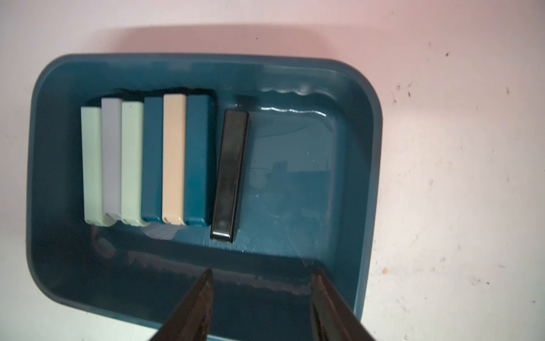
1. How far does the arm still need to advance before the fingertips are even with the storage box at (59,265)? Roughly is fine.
About 10 centimeters
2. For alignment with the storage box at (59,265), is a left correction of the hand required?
Yes
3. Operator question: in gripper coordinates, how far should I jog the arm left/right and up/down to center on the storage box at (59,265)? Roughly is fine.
Left 26 centimeters, down 12 centimeters
